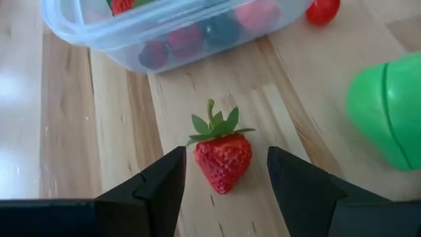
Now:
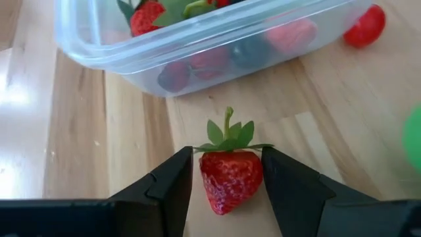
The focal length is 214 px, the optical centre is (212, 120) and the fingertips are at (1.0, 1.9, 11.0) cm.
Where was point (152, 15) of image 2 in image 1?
out of view
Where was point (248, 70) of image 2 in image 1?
[221, 47]
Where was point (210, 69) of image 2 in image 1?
[186, 47]
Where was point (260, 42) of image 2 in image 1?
[230, 21]
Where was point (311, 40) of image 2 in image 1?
[275, 19]
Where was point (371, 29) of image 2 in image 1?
[328, 7]
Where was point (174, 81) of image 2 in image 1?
[154, 60]
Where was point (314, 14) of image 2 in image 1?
out of view
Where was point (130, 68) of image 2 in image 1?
[112, 44]
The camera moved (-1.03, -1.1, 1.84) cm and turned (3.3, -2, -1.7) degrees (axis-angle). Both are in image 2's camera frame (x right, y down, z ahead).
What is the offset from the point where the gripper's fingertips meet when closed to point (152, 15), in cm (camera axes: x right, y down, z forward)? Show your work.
Same point in image 1: out of view, so can't triangulate
Depth ≈ 13.2 cm
Right of the camera = (x - centre x) * depth / focal length = (152 - 212) * 13.2 / 214 = -3.7 cm
Down from the camera = (y - centre y) * depth / focal length = (15 - 120) * 13.2 / 214 = -6.5 cm
Offset = (right, down, depth) - fingertips = (-3.7, -6.5, 13.2) - (1.0, 1.9, 11.0) = (-4.7, -8.4, 2.2) cm
Between the fingers? no
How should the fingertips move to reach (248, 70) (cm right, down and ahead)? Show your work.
Same point in image 1: (221, 47)
Lens distortion: small
Without the rotation = (221, 47) rotated by (-3.3, 2, 1.7) degrees = (230, 61)
Disparity in x = 230 - 248 = -18 px
Pixels from centre = 230 - 212 = 18 px
Depth = (focal length * move right - pixels from centre * move ahead) / disparity = (214 * (-1.03) - 18 * 1.84) / (-18) = (-220.42 - 33.12) / (-18) = -253.54 / (-18) = 14.1 cm
Right of the camera = (x - centre x) * depth / focal length = (248 - 212) * 14.1 / 214 = 2.4 cm
Down from the camera = (y - centre y) * depth / focal length = (70 - 120) * 14.1 / 214 = -3.3 cm
Offset = (right, down, depth) - fingertips = (2.4, -3.3, 14.1) - (1.0, 1.9, 11.0) = (1.4, -5.2, 3.1) cm
Between the fingers? no
